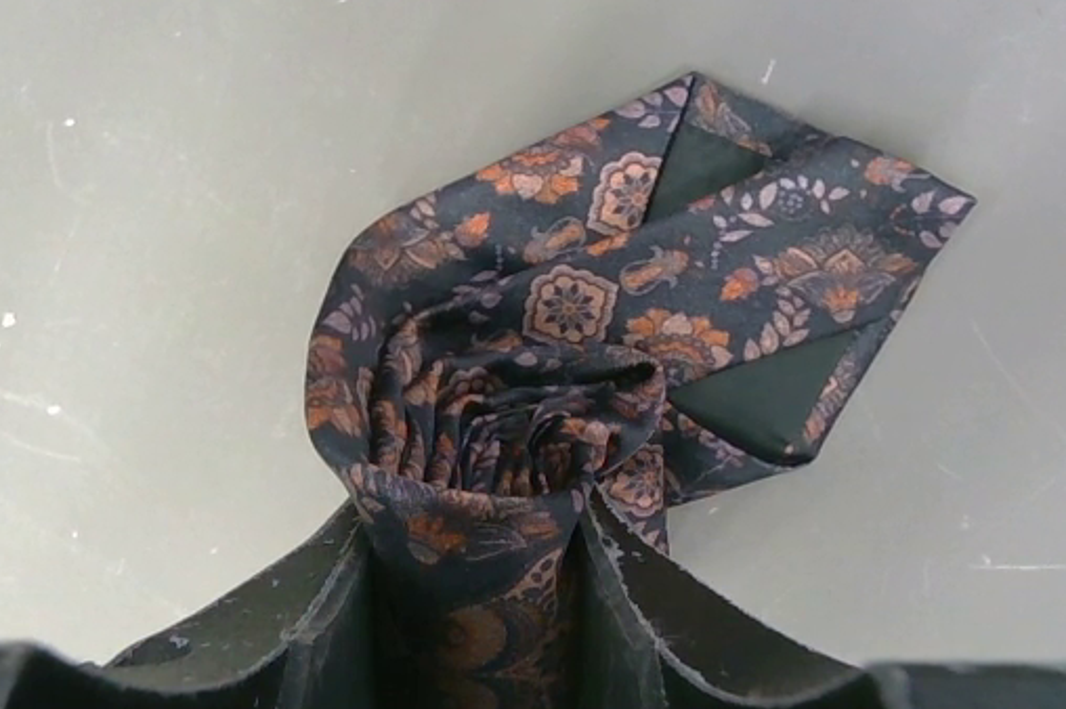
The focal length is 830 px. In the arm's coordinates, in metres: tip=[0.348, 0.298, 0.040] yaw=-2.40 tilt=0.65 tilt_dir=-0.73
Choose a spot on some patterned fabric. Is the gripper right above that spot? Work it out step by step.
Patterned fabric: at (510, 330)
Going straight down, the gripper lands at: (482, 489)
Gap right in the image ≈ 0.004 m
Gap up in the image ≈ 0.026 m
Image right, in the arm's axes = (cos(yaw), sin(yaw)) = (cos(-2.40), sin(-2.40)) = (-0.737, -0.675)
Image up, in the arm's axes = (-sin(yaw), cos(yaw)) = (0.675, -0.737)
Move = gap right × image right + gap up × image up = 0.004 × (-0.737, -0.675) + 0.026 × (0.675, -0.737) = (0.015, -0.022) m
New position = tip + move = (0.348, 0.298) + (0.015, -0.022) = (0.363, 0.276) m
Distance to move = √(0.015² + (-0.022)²) = 0.027 m
Lined up (within 0.02 m)? 0.027 ≥ 0.02, so no
